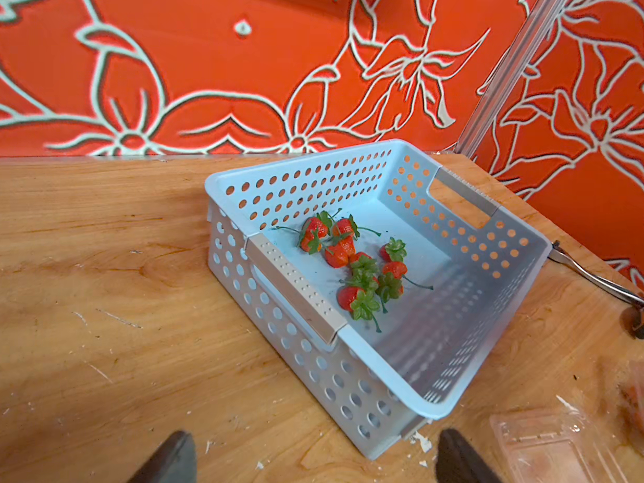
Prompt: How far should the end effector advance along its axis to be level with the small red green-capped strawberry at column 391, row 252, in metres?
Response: 0.273

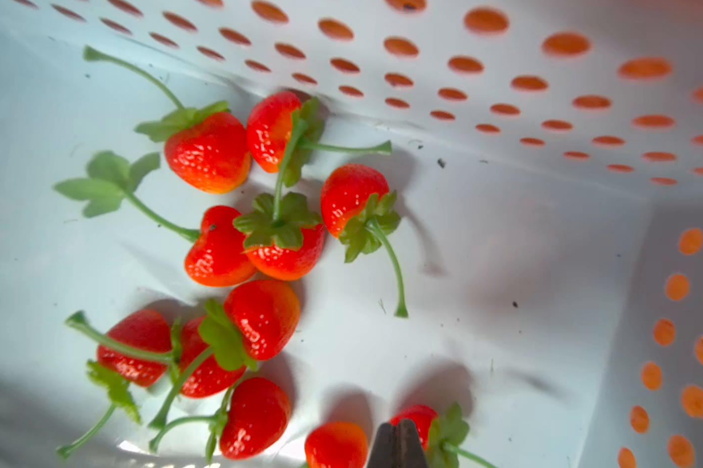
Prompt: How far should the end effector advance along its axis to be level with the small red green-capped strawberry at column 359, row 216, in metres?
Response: 0.044

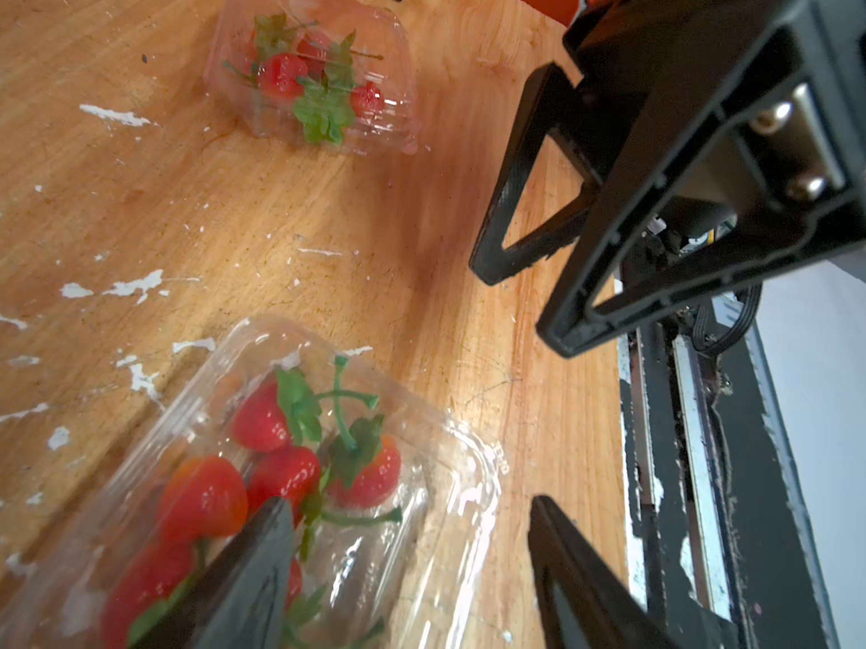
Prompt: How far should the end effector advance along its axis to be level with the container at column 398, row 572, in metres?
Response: 0.018

